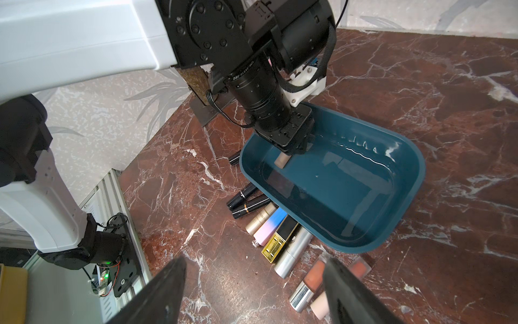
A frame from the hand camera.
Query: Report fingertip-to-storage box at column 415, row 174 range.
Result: 23.6 centimeters
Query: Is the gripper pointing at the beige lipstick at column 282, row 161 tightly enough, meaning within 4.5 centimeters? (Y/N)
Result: N
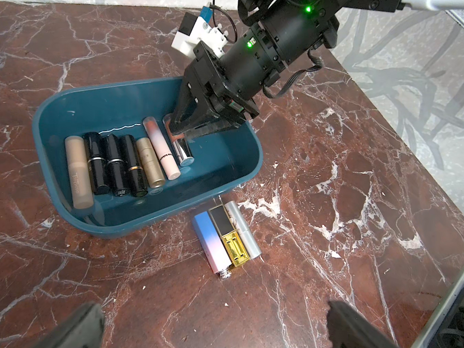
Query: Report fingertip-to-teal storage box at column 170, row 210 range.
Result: 14.8 centimeters
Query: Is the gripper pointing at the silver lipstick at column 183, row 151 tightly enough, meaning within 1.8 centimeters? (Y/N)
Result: N
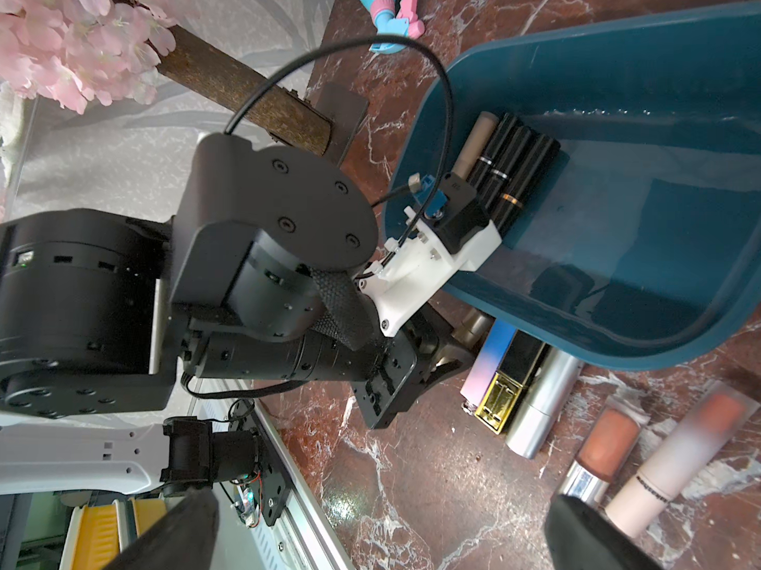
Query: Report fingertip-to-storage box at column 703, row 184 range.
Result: 25.1 centimeters
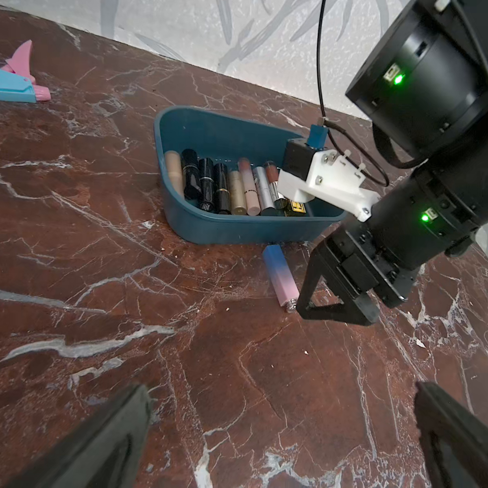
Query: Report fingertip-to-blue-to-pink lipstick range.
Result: 22.7 centimeters
